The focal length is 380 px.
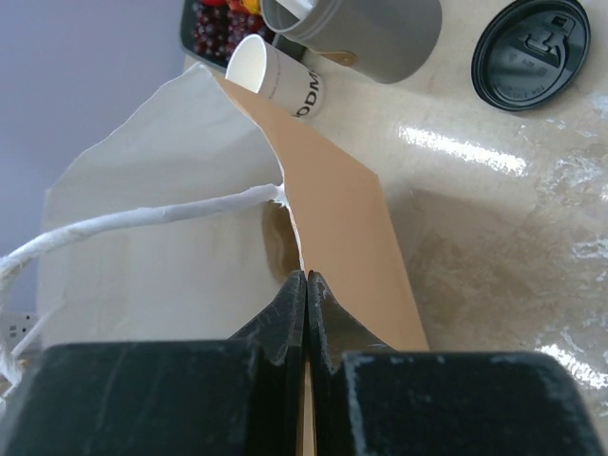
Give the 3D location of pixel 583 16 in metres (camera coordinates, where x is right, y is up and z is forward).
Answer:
(0.208, 0.166, 0.282)

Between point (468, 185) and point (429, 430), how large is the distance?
14.41 inches

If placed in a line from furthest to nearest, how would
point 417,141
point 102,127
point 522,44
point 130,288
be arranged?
point 102,127
point 417,141
point 522,44
point 130,288

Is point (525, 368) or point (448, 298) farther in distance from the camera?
point (448, 298)

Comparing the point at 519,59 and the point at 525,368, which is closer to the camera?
the point at 525,368

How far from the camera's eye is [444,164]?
1.246 ft

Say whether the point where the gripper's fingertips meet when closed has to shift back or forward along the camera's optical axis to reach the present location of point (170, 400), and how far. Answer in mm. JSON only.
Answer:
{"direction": "back", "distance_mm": 119}

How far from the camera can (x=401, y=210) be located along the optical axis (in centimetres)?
41.7

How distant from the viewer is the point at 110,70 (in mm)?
785

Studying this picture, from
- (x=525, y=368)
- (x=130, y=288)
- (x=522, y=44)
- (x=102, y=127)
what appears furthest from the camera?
(x=102, y=127)

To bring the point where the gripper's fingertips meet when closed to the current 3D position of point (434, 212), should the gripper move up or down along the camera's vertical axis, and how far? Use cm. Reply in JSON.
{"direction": "up", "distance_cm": 4.0}

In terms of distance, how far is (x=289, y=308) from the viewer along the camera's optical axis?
10.1cm

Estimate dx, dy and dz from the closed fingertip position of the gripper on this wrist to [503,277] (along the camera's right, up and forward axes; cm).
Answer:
(17.4, -2.2, 18.6)

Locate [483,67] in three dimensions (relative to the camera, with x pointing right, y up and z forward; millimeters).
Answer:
(158, 153, 341)

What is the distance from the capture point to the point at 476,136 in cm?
35.6

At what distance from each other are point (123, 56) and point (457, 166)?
0.76 metres

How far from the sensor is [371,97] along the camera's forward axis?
1.477 ft

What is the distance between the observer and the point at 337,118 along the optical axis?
19.30 inches

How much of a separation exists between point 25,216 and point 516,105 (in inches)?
36.60

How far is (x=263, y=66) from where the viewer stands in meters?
0.43

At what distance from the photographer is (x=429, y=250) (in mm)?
389

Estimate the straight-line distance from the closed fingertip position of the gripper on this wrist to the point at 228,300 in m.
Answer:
0.17

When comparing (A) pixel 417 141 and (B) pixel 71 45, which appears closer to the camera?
(A) pixel 417 141

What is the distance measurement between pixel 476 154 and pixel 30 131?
0.83 m

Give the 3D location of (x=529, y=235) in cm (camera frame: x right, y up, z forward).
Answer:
(18.9, -0.1, 32.0)

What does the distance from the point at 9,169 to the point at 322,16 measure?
0.76m

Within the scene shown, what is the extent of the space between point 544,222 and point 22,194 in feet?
3.06
